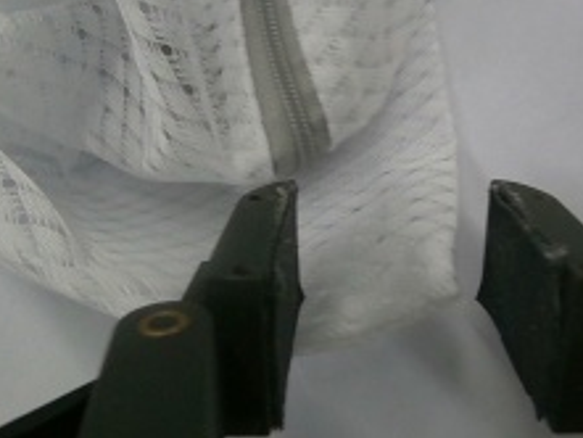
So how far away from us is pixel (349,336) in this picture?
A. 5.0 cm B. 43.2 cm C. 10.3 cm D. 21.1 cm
C
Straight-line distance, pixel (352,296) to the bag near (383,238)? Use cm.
1.4 cm
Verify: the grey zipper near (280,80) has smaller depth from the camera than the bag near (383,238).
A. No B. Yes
A
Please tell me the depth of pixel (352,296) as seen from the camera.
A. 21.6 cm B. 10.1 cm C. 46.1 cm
B
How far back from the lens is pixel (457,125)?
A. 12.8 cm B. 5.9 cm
A
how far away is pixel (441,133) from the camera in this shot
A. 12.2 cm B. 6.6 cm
A
